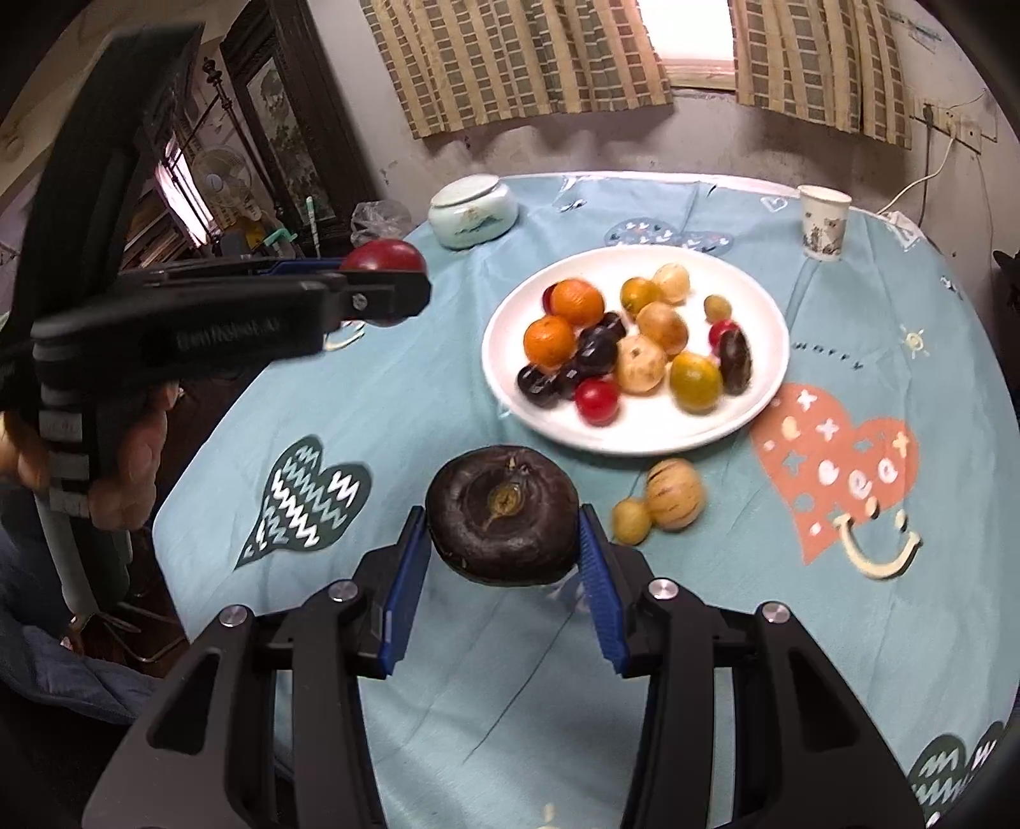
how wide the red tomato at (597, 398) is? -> 3.0 centimetres.
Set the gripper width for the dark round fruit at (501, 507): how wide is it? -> 4.5 centimetres.
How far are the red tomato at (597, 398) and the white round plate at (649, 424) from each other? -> 4.4 centimetres.
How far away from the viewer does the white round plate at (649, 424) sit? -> 26.5 centimetres.
